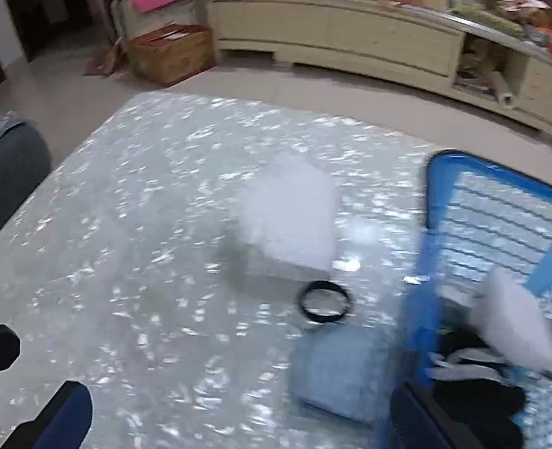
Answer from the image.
| deeper object, the spot at pixel <374, 112> vs the spot at pixel <222, 371> | The spot at pixel <374, 112> |
| deeper object, the spot at pixel <100, 31> vs the spot at pixel <6, 177> | The spot at pixel <100, 31> |
| deeper object, the spot at pixel <44, 352> vs the spot at pixel <349, 60> | The spot at pixel <349, 60> |
| estimated depth of the spot at pixel <193, 30> | 1.55 metres |
| Euclidean distance the spot at pixel <193, 30> to the spot at pixel <349, 60> | 0.75 metres |
| estimated 3D distance, the spot at pixel <6, 177> to the spot at pixel <222, 371> | 0.63 metres |
